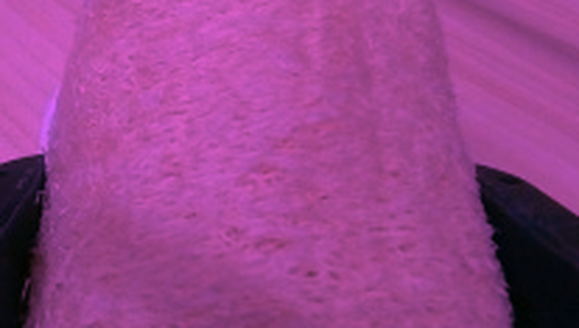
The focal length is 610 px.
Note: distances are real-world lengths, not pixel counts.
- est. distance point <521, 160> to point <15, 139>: 118 mm
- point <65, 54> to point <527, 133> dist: 115 mm
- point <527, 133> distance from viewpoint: 155 mm
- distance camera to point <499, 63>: 165 mm
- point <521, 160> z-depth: 151 mm
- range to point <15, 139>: 137 mm
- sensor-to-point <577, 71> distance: 166 mm
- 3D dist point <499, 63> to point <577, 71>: 19 mm
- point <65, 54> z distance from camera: 152 mm
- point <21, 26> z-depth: 155 mm
